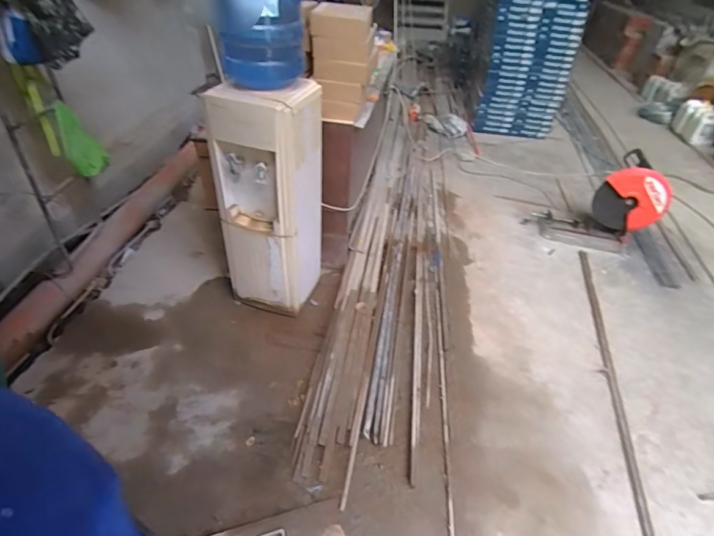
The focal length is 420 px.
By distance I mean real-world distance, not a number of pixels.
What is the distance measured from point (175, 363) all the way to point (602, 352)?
179.4cm

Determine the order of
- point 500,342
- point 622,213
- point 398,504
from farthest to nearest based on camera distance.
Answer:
point 622,213
point 500,342
point 398,504

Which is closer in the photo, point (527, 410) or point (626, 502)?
point (626, 502)

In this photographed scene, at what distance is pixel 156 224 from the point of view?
2480 mm

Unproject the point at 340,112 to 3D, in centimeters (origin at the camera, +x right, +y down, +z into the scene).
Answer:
(-6.5, -62.5, 168.2)

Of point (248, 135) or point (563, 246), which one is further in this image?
point (563, 246)

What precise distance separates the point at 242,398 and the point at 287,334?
33.6 centimetres

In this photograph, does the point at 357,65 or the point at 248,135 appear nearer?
the point at 248,135

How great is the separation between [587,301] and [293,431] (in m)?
1.555

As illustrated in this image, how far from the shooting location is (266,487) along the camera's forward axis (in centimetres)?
132.0

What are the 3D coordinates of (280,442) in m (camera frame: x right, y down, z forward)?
(-0.262, 0.598, 1.440)

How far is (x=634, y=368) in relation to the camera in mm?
1768

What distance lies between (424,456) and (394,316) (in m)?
0.616

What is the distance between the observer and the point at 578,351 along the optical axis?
71.36 inches

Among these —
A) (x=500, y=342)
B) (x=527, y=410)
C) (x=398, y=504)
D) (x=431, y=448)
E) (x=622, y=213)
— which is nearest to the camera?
(x=398, y=504)

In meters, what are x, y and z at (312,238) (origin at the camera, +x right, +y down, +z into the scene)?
(-0.194, -0.130, 1.831)

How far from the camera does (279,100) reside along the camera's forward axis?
1332 millimetres

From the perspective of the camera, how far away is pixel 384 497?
132.0cm

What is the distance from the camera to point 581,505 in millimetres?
1326

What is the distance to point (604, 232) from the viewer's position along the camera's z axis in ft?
7.755

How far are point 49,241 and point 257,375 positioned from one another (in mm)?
1143

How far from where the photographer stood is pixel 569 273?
223.4 cm

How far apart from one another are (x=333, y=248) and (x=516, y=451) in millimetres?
1209
